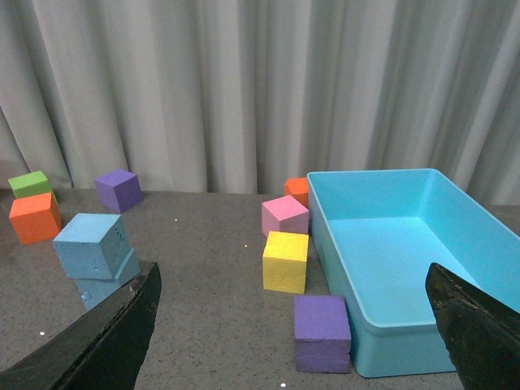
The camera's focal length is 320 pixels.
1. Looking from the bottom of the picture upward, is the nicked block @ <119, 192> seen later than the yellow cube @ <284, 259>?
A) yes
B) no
A
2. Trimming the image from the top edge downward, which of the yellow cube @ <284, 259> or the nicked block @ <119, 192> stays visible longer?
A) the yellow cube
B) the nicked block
A
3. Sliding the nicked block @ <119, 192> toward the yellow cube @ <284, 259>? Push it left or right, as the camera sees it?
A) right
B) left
A
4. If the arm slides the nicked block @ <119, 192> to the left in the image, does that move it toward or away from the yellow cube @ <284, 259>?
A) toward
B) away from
B
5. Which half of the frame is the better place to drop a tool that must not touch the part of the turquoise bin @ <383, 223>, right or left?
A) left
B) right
A
